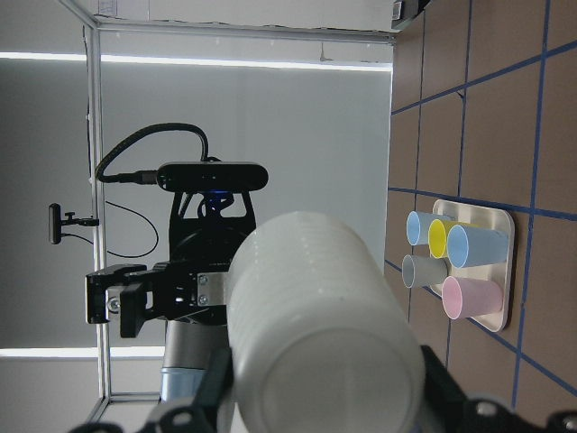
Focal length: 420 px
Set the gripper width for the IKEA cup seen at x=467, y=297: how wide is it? 6.4 cm
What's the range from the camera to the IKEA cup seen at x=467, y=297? 71.5 cm
